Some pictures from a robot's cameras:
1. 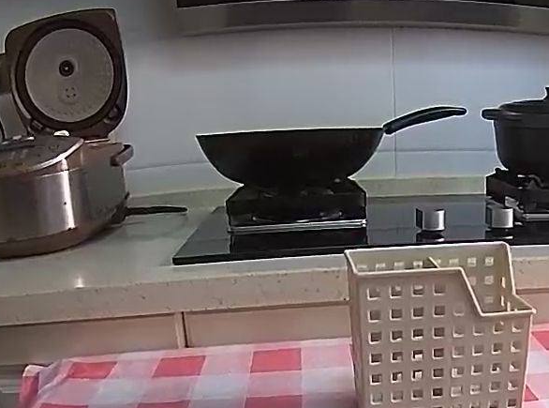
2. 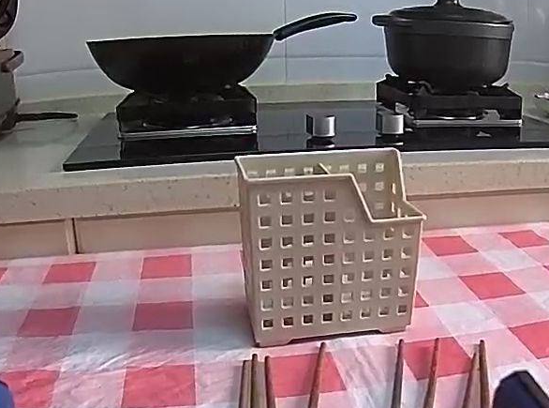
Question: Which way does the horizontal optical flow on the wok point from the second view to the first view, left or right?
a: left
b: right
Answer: b

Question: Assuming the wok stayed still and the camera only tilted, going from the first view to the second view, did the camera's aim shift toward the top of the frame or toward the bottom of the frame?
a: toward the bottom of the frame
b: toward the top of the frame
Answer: a

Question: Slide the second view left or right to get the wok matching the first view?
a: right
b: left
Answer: a

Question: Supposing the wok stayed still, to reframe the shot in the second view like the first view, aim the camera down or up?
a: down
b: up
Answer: b

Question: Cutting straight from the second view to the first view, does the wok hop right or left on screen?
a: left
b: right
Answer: b

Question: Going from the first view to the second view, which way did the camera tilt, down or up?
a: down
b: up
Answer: a

